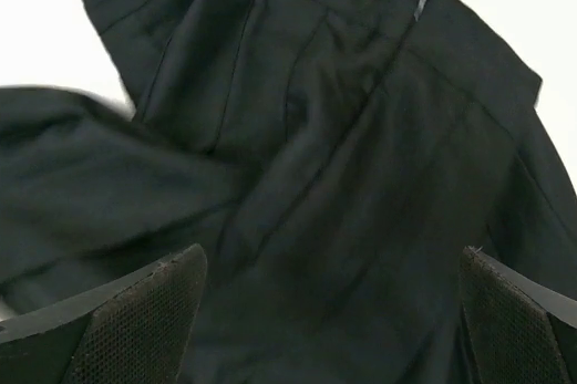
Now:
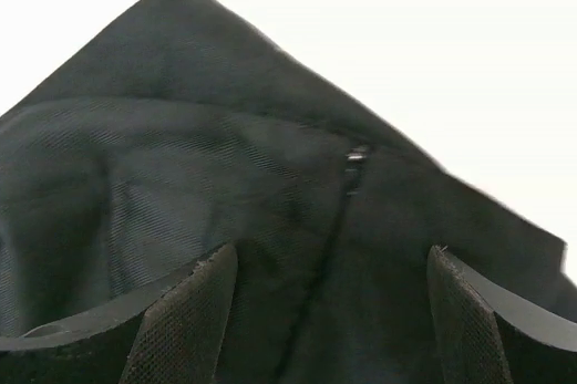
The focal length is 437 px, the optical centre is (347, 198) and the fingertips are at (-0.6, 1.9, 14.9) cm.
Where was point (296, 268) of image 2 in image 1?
[370, 62]
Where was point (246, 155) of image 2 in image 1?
out of view
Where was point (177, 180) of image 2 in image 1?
out of view
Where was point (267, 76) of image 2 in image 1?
out of view
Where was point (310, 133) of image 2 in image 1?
out of view
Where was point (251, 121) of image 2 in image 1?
out of view
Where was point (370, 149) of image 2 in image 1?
out of view
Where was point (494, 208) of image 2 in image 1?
[502, 45]
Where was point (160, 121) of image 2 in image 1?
out of view
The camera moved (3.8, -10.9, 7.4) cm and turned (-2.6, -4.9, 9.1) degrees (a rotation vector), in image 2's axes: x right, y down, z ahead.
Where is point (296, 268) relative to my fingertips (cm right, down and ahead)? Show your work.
Same point in image 1: (370, 62)
Lens distortion: small
Corrected for the turn = (370, 62) rotated by (2.6, 4.9, -9.1) degrees = (384, 34)
Shift in y = 34 - 268 = -234 px
Pixels from centre = 34 - 198 = -164 px
Depth = (focal length · move down - pixels from centre · move ahead) / shift = (437 · (-10.9) - (-164) · 7.4) / (-234) = (-4763.3 - (-1213.6)) / (-234) = -3549.7 / (-234) = 15.2 cm
Right of the camera = (x - centre x) · depth / focal length = (296 - 347) · 15.2 / 437 = -1.8 cm
Down from the camera = (y - centre y) · depth / focal length = (268 - 198) · 15.2 / 437 = 2.4 cm
From the fingertips = (right, down, depth) - fingertips = (-1.8, 2.4, 15.2) - (-0.6, 1.9, 14.9) = (-1.2, 0.5, 0.3) cm
Between the fingers? yes
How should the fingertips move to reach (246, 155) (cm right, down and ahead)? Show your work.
Same point in image 1: out of view, so can't triangulate
Depth ≈ 14.5 cm
Right of the camera = (x - centre x) · depth / focal length = (246 - 347) · 14.5 / 437 = -3.4 cm
Down from the camera = (y - centre y) · depth / focal length = (155 - 198) · 14.5 / 437 = -1.4 cm
From the fingertips = (right, down, depth) - fingertips = (-3.4, -1.4, 14.5) - (-0.6, 1.9, 14.9) = (-2.8, -3.3, -0.4) cm
Between the fingers? no
